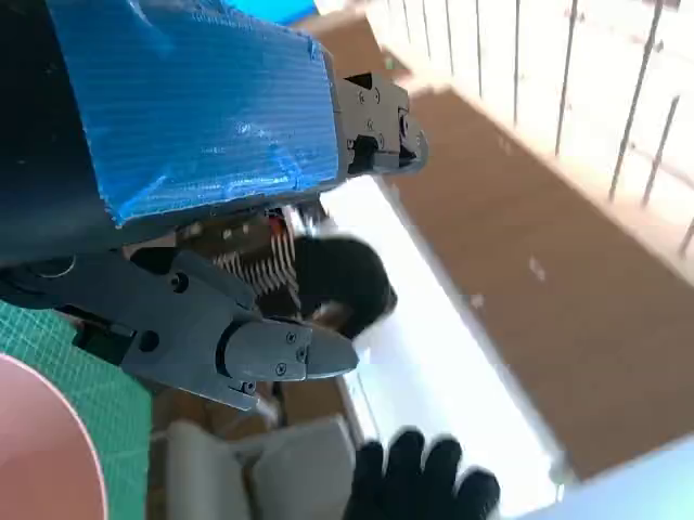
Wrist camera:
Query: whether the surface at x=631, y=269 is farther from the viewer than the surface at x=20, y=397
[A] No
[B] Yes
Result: B
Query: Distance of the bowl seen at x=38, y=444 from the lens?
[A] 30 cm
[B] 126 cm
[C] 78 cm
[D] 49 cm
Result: A
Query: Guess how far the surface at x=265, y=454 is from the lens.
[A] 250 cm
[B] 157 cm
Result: B
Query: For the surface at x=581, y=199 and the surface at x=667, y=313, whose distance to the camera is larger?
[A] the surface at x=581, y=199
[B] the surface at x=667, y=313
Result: A
